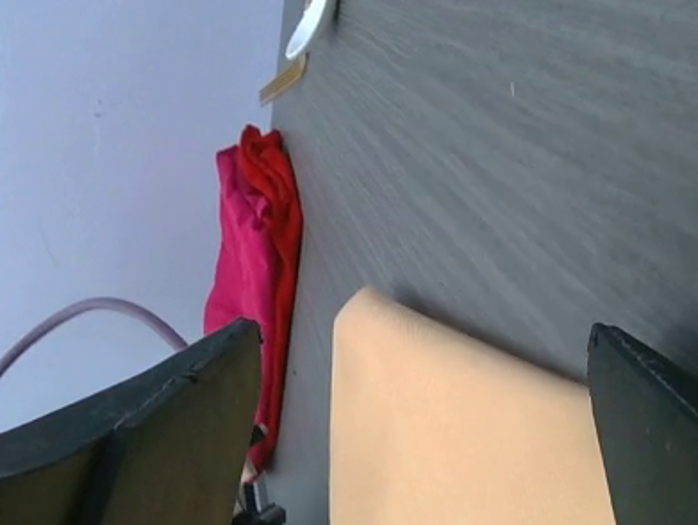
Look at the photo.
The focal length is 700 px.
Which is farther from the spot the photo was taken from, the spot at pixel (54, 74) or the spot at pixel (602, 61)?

I'd go with the spot at pixel (54, 74).

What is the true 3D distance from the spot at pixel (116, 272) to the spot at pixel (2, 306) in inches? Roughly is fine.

The distance is about 5 inches.

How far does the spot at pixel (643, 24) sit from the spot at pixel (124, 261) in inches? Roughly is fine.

Straight line: 30 inches.

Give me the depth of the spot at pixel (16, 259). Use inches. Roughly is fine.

Depth: 32 inches.

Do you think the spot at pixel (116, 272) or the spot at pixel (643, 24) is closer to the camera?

Going with the spot at pixel (643, 24).

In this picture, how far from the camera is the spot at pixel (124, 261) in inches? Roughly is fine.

33 inches or so.

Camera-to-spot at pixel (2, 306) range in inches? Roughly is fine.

That's 32 inches.

